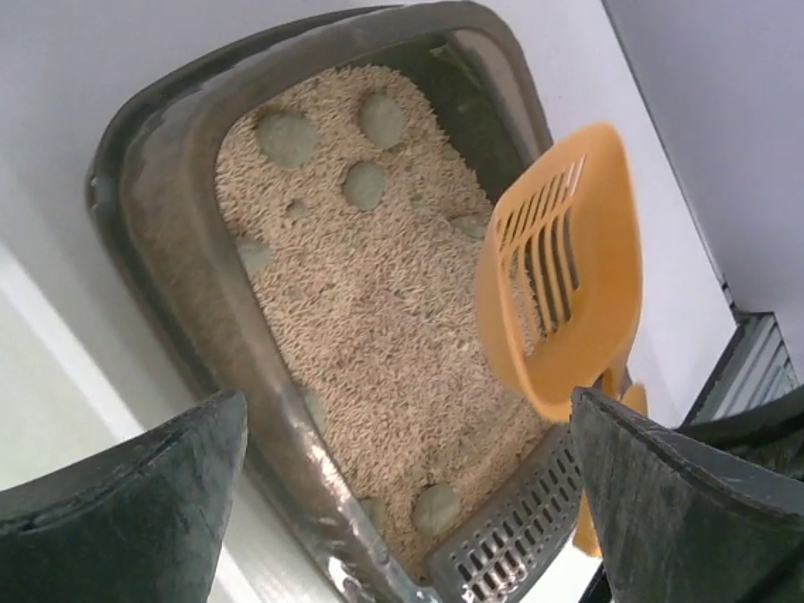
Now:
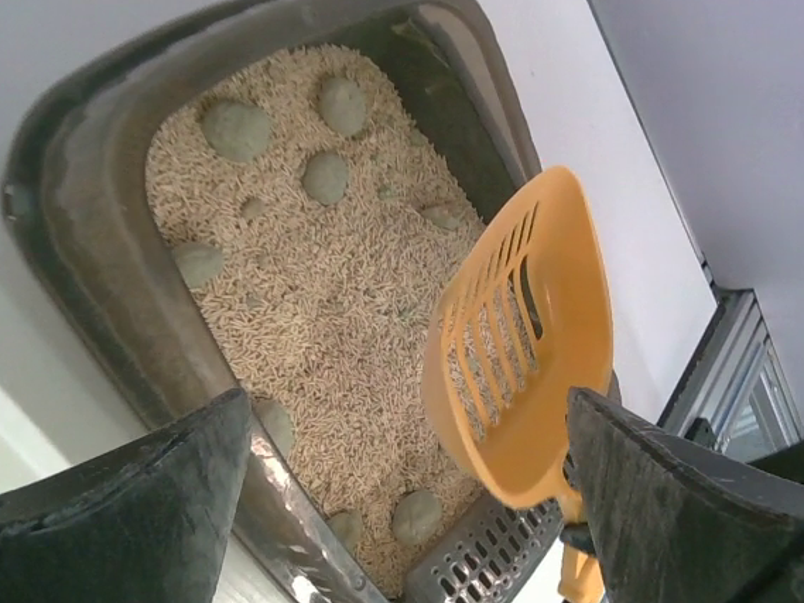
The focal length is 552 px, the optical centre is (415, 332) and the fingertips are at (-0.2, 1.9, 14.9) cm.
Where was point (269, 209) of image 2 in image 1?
[311, 212]
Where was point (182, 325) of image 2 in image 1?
[239, 305]
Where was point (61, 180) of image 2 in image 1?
[138, 176]
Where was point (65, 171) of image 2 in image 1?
[142, 168]
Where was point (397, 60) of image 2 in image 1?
[434, 80]
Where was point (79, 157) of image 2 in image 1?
[157, 155]
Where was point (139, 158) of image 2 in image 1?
[210, 156]
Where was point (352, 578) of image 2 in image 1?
[376, 552]
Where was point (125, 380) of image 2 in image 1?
[182, 354]
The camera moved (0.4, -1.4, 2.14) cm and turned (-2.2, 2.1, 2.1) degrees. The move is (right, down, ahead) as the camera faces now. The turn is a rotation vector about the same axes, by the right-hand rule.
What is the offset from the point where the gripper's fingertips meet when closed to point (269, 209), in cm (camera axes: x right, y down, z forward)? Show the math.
Match in image 1: (311, 212)
Lens distortion: small
With the camera's turn undone = (311, 212) rotated by (2.2, -2.1, -2.1) degrees = (284, 193)
Disparity in y = 193 - 209 = -16 px
Pixels from centre = 193 - 332 = -139 px
Depth = (focal length × move down - pixels from centre × move ahead) / disparity = (552 × (-1.4) - (-139) × 2.14) / (-16) = (-772.8 - (-297.46)) / (-16) = -475.34 / (-16) = 29.7 cm
Right of the camera = (x - centre x) × depth / focal length = (269 - 415) × 29.7 / 552 = -7.9 cm
Down from the camera = (y - centre y) × depth / focal length = (209 - 332) × 29.7 / 552 = -6.6 cm
Offset = (right, down, depth) - fingertips = (-7.9, -6.6, 29.7) - (-0.2, 1.9, 14.9) = (-7.7, -8.5, 14.8) cm
Between the fingers? no
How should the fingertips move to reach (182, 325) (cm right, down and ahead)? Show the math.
Match in image 1: (239, 305)
Lens distortion: small
With the camera's turn undone = (239, 305) rotated by (2.2, -2.1, -2.1) degrees = (215, 290)
Disparity in y = 290 - 325 = -35 px
Pixels from centre = 290 - 332 = -42 px
Depth = (focal length × move down - pixels from centre × move ahead) / disparity = (552 × (-1.4) - (-42) × 2.14) / (-35) = (-772.8 - (-89.88)) / (-35) = -682.92 / (-35) = 19.5 cm
Right of the camera = (x - centre x) × depth / focal length = (182 - 415) × 19.5 / 552 = -8.2 cm
Down from the camera = (y - centre y) × depth / focal length = (325 - 332) × 19.5 / 552 = -0.2 cm
Offset = (right, down, depth) - fingertips = (-8.2, -0.2, 19.5) - (-0.2, 1.9, 14.9) = (-8.0, -2.1, 4.6) cm
Between the fingers? no
